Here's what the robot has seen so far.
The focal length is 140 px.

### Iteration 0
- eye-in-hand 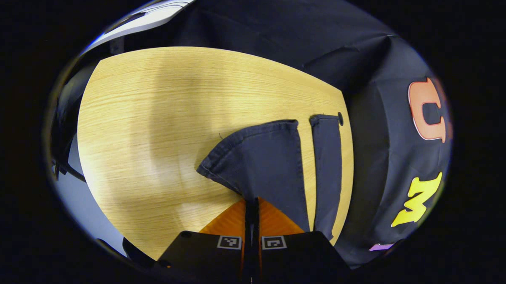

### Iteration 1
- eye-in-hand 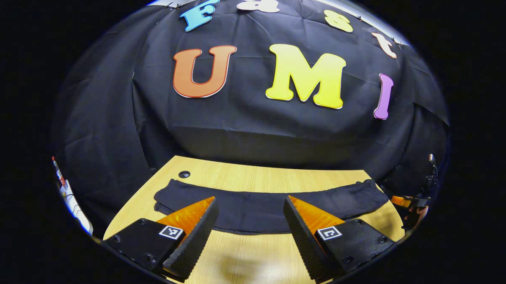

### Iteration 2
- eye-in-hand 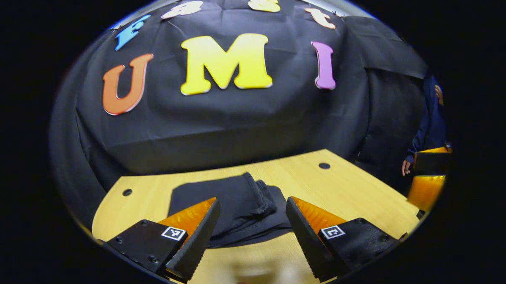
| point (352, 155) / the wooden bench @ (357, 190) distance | 0.465 m. |
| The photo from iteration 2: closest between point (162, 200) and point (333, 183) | Point (162, 200). |
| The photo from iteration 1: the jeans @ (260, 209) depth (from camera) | 0.369 m. |
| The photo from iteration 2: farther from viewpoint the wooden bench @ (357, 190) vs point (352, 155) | Point (352, 155). |
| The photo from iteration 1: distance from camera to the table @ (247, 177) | 0.559 m. |
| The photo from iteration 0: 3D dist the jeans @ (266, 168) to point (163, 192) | 0.138 m. |
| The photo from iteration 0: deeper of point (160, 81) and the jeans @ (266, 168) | The jeans @ (266, 168). |
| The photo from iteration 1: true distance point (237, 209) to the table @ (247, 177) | 0.209 m. |
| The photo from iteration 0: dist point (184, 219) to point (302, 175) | 0.210 m. |
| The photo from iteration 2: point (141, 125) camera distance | 0.428 m. |
